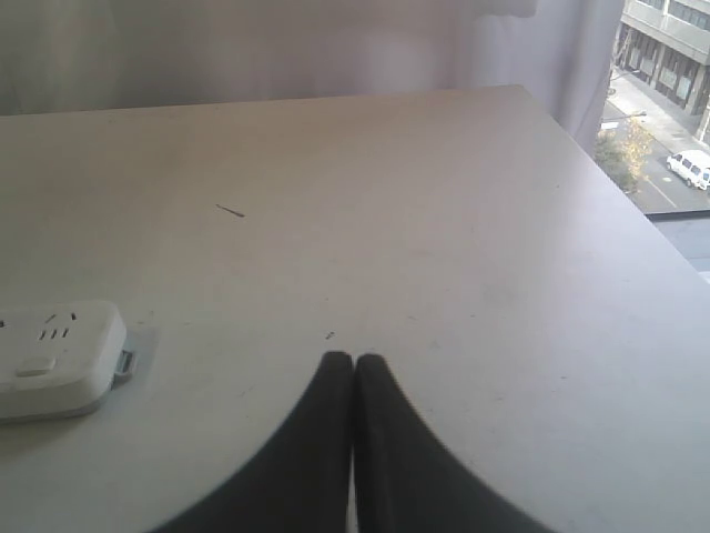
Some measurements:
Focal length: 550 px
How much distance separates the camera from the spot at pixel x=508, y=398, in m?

Close to 0.300 m.

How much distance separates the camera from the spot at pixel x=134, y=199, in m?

Close to 0.510 m.

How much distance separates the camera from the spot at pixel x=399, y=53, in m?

Close to 0.688 m.

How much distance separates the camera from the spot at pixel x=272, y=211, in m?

Close to 0.477 m.

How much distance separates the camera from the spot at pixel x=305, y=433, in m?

Close to 0.082 m.

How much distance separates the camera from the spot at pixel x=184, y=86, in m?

Close to 0.700 m.

